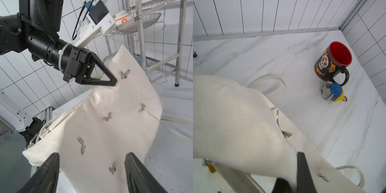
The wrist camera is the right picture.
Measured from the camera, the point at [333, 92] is 40.0 cm away.
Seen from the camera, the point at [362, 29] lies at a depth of 58.6 cm.
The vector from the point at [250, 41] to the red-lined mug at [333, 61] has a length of 31.6 cm.
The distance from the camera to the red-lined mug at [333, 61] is 38.5 cm.
